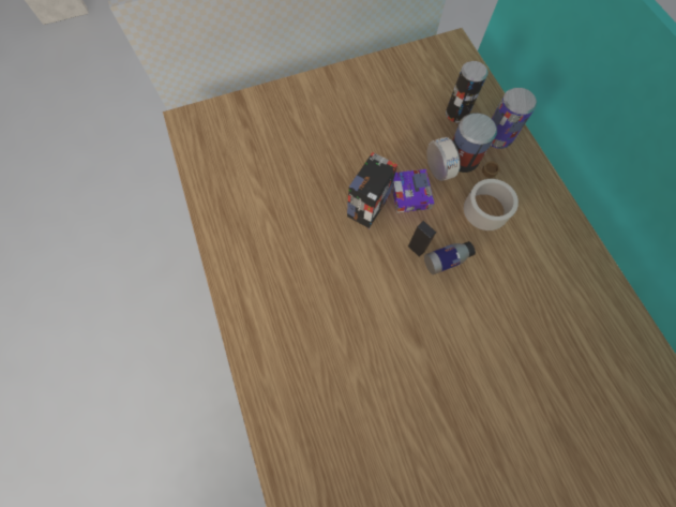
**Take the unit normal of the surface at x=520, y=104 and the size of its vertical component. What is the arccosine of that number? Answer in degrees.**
about 1 deg

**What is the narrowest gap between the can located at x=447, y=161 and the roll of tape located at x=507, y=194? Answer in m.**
about 0.042 m

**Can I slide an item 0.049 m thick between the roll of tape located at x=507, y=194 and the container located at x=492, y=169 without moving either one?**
no

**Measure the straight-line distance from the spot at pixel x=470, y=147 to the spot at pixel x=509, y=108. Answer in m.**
about 0.108 m

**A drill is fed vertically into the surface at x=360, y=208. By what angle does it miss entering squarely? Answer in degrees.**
about 90 deg

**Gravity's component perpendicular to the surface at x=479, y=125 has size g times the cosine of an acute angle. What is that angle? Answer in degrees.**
about 0 deg

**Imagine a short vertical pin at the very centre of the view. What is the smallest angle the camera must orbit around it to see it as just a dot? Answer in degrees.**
about 21 deg

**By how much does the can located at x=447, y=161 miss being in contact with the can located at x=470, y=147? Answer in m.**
about 0.008 m

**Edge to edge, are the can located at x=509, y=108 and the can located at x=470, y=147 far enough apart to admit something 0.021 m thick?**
yes

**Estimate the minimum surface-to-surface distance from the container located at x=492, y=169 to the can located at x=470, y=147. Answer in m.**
about 0.011 m

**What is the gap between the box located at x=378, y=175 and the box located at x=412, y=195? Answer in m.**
about 0.009 m

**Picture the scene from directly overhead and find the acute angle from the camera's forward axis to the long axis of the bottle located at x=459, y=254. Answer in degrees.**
about 67 deg

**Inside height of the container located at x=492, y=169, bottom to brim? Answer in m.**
about 0.010 m

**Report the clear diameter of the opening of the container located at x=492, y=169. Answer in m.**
about 0.026 m

